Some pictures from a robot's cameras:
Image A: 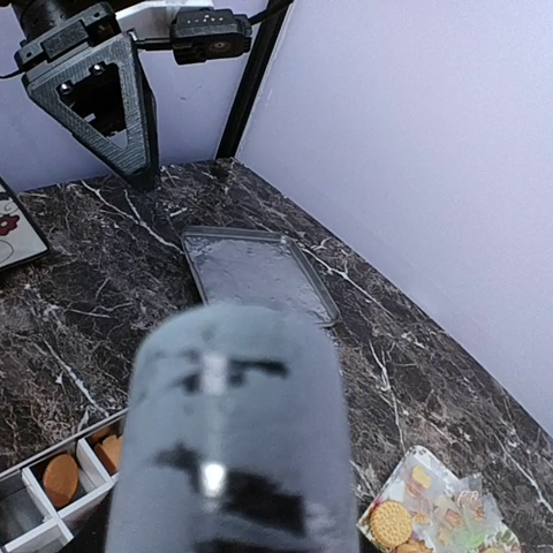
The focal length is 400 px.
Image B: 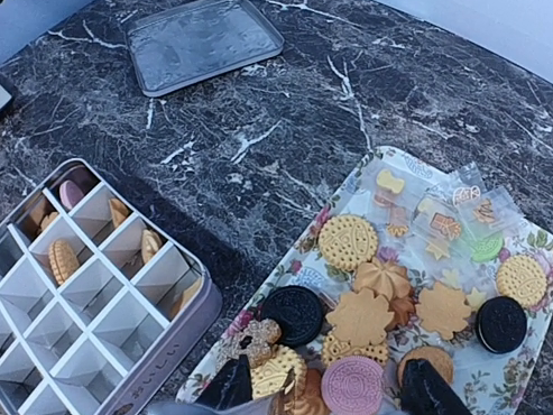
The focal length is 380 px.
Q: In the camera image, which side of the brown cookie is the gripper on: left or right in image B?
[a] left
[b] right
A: a
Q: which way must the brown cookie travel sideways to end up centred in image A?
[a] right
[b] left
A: a
